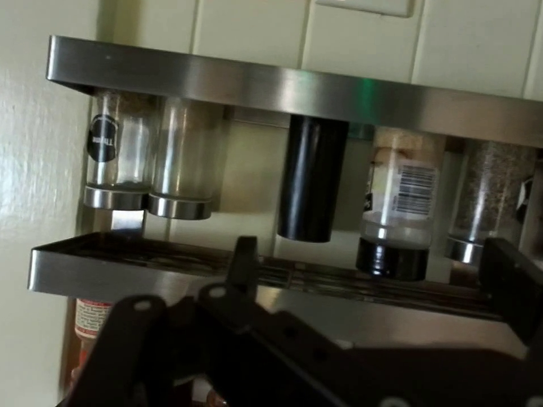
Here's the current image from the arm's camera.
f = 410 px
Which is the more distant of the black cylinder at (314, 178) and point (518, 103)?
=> The black cylinder at (314, 178).
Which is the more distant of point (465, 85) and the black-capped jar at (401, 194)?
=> Point (465, 85).
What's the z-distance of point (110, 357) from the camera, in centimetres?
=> 9.1 centimetres.
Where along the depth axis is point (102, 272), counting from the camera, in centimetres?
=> 25.0 centimetres.
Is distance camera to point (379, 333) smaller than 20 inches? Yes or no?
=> Yes.
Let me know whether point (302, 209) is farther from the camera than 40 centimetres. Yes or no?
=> No.
